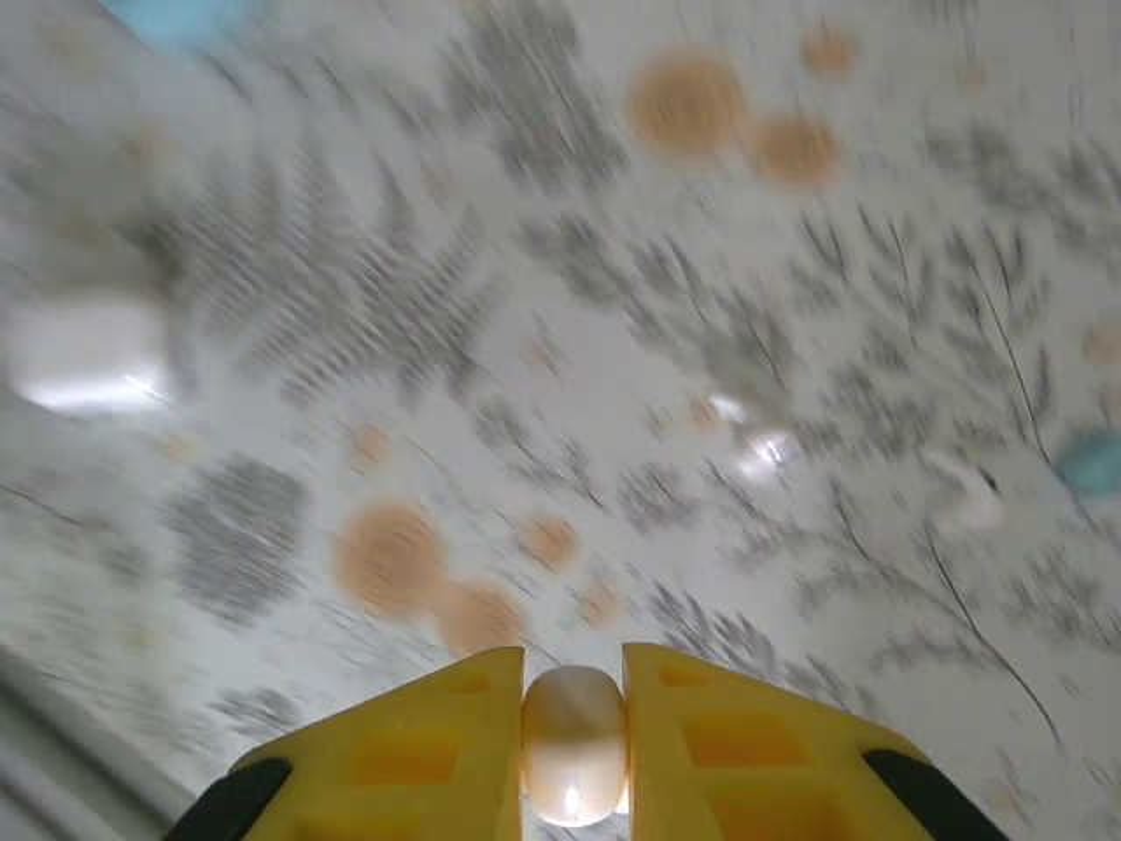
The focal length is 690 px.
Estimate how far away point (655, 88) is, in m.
0.25
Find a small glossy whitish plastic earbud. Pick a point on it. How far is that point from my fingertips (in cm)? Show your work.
Where the fingertips would meet: at (574, 680), depth ~ 9.3 cm
Small glossy whitish plastic earbud: at (974, 508), depth ~ 22.2 cm
Ahead = object depth - fingertip depth = 22.2 - 9.3 = 12.9 cm
Right of the fingertips ~ 13.3 cm
Down from the fingertips ~ -0.6 cm
Distance = sqrt(ahead**2 + right**2 + down**2) = sqrt(12.9**2 + 13.3**2 + (-0.6)**2) = 18.5 cm
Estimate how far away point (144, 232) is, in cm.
26.9
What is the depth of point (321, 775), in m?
0.06
